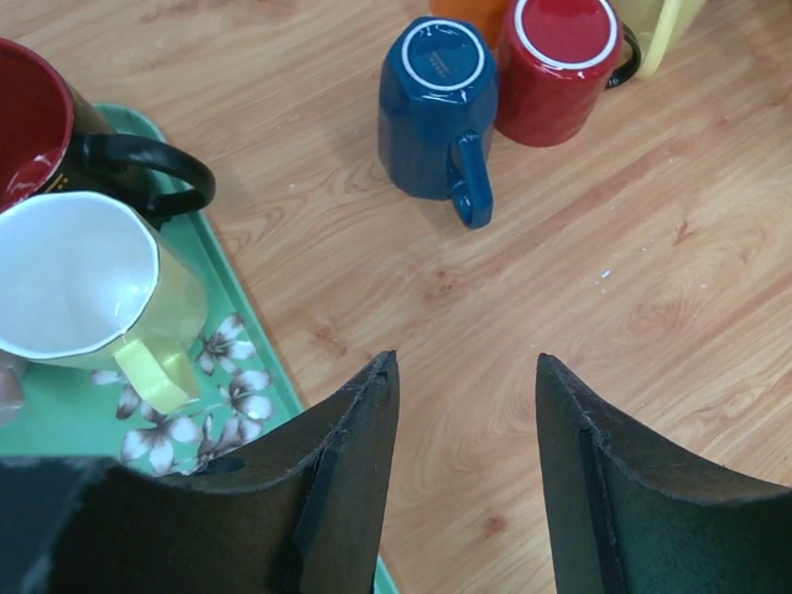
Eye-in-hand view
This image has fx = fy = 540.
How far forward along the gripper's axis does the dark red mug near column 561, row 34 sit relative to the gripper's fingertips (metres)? about 0.277 m
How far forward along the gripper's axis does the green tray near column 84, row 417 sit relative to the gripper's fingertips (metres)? about 0.073 m
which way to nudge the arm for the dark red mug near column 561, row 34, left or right right
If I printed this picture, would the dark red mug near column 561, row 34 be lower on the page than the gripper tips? no
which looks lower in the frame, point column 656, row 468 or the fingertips point column 656, row 468
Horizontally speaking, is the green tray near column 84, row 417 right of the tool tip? no
